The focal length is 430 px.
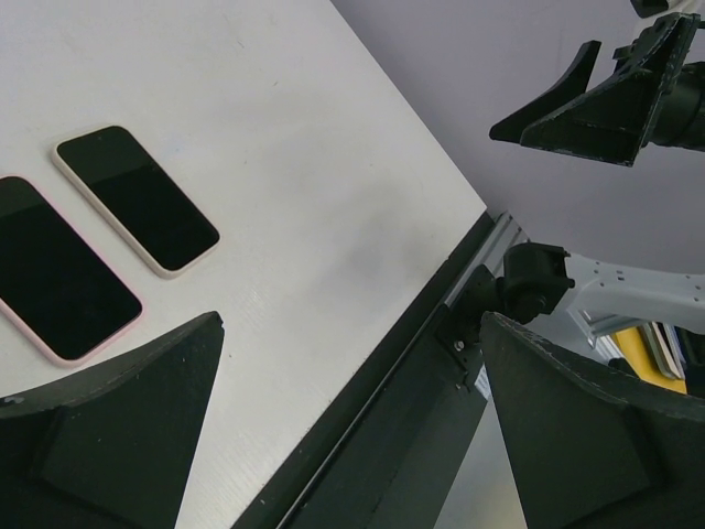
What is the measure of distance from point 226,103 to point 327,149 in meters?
0.14

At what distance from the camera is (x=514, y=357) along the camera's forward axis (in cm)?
11.8

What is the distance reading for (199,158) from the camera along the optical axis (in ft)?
1.48

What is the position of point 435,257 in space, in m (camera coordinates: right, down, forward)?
(0.119, -0.021, 0.636)

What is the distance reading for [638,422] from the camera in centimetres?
6.7

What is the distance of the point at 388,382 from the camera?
1.584 ft

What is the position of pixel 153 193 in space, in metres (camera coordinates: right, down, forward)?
(-0.184, -0.072, 0.394)

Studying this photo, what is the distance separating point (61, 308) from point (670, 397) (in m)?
0.36

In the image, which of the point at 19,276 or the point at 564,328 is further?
the point at 564,328

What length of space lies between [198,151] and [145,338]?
0.21 metres

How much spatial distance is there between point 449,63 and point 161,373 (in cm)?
81.8

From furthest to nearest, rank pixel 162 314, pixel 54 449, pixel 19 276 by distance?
1. pixel 162 314
2. pixel 19 276
3. pixel 54 449

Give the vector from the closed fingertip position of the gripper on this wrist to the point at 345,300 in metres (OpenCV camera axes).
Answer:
(-0.009, 0.016, 0.344)

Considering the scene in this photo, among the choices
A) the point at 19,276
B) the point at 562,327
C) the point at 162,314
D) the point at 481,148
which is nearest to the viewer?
the point at 19,276

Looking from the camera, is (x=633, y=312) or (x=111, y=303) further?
(x=633, y=312)

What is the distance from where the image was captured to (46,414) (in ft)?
0.21

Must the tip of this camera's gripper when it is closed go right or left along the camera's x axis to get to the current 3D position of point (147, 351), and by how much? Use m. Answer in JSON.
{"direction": "left", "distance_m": 0.049}

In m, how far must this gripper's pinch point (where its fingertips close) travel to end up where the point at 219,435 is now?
0.26

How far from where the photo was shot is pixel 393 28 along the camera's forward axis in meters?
0.80

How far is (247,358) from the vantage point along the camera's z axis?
0.39m

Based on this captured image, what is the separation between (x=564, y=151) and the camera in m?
0.33

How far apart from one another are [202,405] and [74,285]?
257mm

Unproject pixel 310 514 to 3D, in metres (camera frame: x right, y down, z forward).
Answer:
(-0.038, 0.207, 0.367)

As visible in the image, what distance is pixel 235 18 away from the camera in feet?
1.93

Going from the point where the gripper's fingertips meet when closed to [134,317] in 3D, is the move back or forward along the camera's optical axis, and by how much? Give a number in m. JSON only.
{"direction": "forward", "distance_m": 0.193}

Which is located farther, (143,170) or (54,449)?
(143,170)

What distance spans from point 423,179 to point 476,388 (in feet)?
1.10
